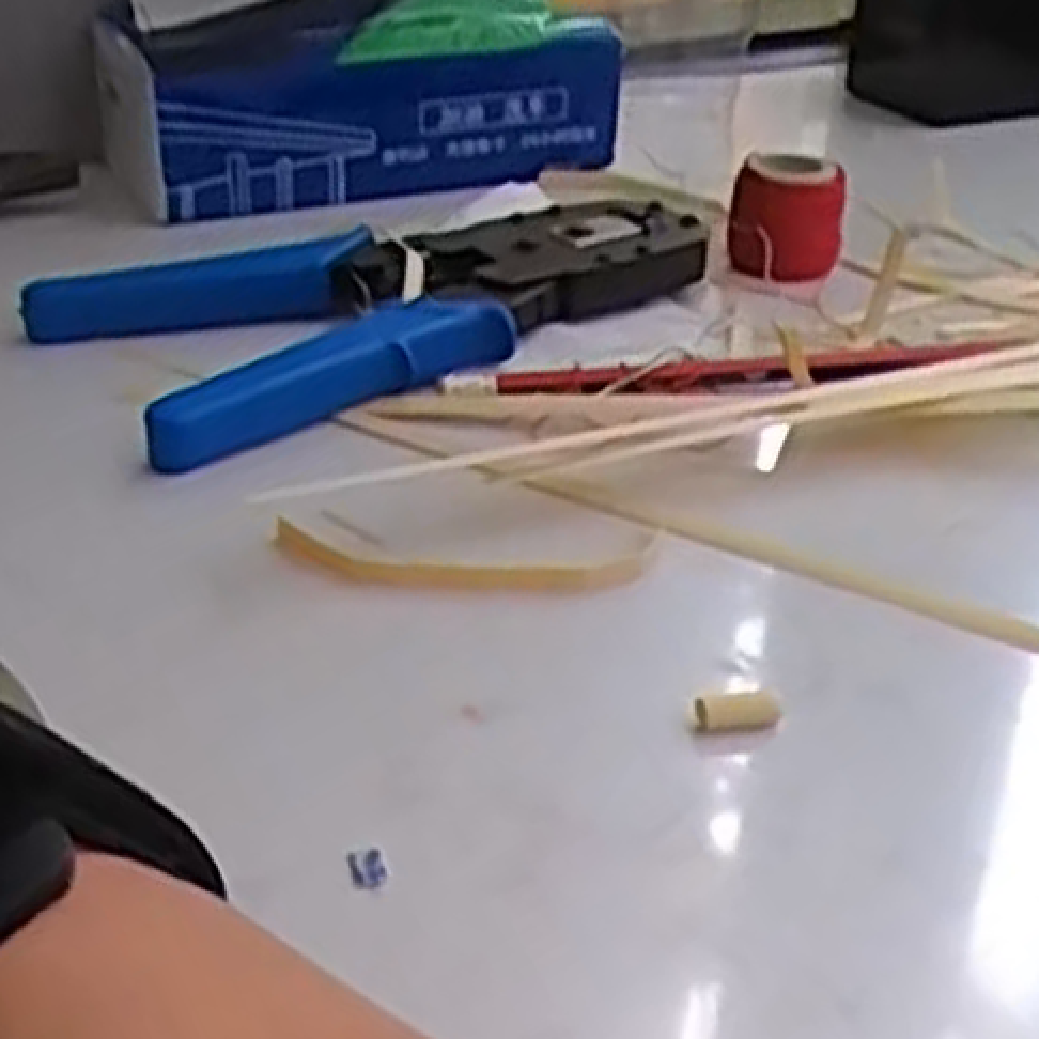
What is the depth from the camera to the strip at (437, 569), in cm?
33.4
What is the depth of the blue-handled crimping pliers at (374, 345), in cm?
45.5
